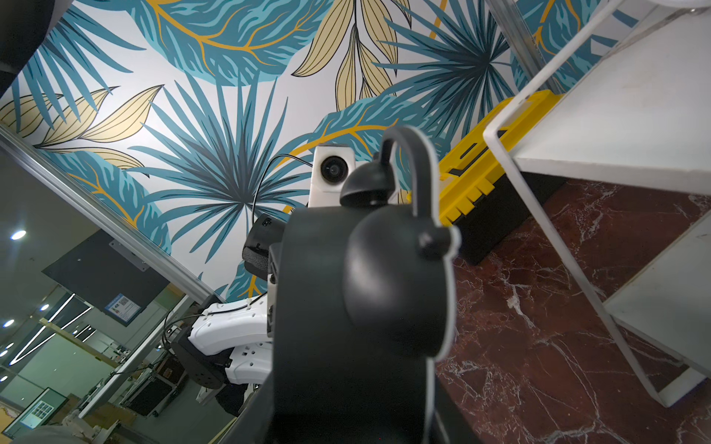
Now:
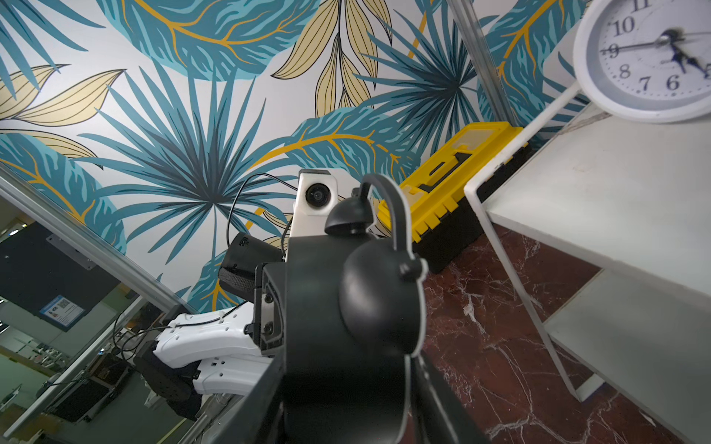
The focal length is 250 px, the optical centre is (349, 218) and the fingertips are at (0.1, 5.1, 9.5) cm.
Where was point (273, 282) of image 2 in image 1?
[274, 260]
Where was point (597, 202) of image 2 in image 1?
[657, 113]
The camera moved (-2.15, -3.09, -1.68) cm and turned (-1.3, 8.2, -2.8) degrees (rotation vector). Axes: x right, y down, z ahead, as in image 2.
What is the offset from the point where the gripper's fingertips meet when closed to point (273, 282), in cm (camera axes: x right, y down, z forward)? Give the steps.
In image 1: (274, 260)
Lens distortion: small
Without the rotation = (274, 260) rotated by (1.3, -8.2, 2.8) degrees = (231, 252)
Shift in x = 231 - 273 = -42 px
Pixels from centre = 231 - 349 = -118 px
Depth = (focal length × move right - pixels from centre × move ahead) / shift = (250 × (-2.15) - (-118) × (-1.68)) / (-42) = (-537.5 - 198.24) / (-42) = -735.74 / (-42) = 17.5 cm
Right of the camera ≈ -5.3 cm
Down from the camera ≈ 4.2 cm
From the fingertips = (right, down, depth) - fingertips = (-5.3, 4.2, 17.5) - (0.1, 5.1, 9.5) = (-5.4, -0.9, 8.0) cm
Between the fingers? no
